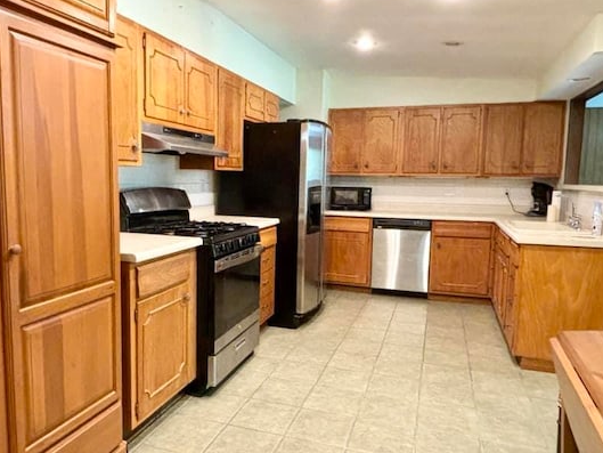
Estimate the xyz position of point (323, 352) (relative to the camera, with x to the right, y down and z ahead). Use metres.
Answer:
(0.16, 0.92, 3.38)

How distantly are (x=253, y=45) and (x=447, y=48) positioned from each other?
64.4 inches

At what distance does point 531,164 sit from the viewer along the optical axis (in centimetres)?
494

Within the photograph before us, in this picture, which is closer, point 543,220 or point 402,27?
point 402,27

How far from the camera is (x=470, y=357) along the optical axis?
11.1 ft

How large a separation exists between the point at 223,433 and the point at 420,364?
5.02 ft

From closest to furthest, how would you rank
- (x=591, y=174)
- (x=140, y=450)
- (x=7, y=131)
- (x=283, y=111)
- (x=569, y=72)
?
(x=7, y=131), (x=140, y=450), (x=569, y=72), (x=591, y=174), (x=283, y=111)

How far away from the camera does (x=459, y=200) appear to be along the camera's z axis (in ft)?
17.6

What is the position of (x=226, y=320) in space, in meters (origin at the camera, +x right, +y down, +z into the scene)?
(-0.45, 0.56, 2.73)

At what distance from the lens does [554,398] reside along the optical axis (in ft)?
9.08

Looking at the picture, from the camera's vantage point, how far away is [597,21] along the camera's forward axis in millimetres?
3016

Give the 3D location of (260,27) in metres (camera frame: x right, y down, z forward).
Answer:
(-0.32, -1.55, 3.63)

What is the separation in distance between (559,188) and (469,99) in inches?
51.8

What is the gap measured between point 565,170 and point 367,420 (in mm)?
3666

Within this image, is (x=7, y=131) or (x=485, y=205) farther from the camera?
(x=485, y=205)

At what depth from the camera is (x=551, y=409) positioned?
2633 millimetres

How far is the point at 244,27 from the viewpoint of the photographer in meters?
3.68

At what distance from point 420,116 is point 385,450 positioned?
12.8 feet

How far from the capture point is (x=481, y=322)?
4233 millimetres

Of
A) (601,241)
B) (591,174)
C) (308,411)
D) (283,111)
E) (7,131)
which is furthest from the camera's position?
(283,111)

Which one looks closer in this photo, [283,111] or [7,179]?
[7,179]

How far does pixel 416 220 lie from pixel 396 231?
23 cm

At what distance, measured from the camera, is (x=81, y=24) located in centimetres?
163
